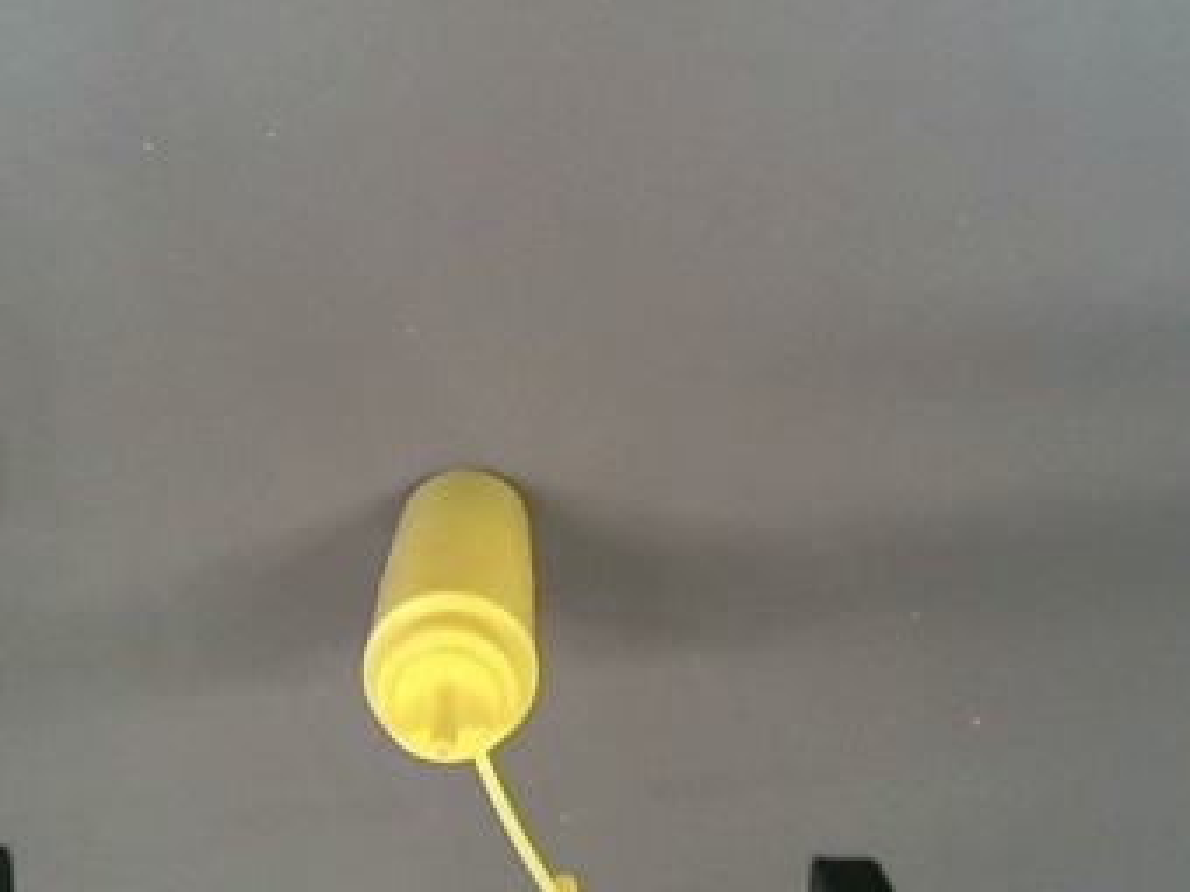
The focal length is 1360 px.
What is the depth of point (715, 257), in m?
0.477
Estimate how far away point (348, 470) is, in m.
0.495
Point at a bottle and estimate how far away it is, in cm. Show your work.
Pixel: (453, 652)
Opposite edges: (376, 716), (535, 694)
Apparent span = √((535 - 376)² + (716 - 694)²) = 161 px
True span ≈ 4.2 cm
Depth = focal length · true span / apparent span = 1360 · 4.2 / 161 = 35.5 cm
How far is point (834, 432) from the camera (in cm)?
49.1
